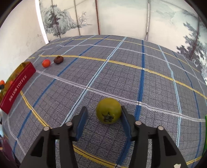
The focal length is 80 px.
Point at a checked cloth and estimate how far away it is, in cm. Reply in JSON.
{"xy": [129, 80], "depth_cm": 17.0}
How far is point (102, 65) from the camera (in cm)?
21.1
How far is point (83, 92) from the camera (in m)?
0.16
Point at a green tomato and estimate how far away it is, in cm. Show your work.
Pixel: (108, 110)
Endpoints: (95, 111), (121, 109)
Apparent size = √((121 - 95)² + (111 - 109)²) = 26 px
Actual size ≈ 3.5 cm
Depth = focal length · actual size / apparent size = 80 · 3.5 / 26 = 10.8 cm
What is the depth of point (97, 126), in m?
0.11
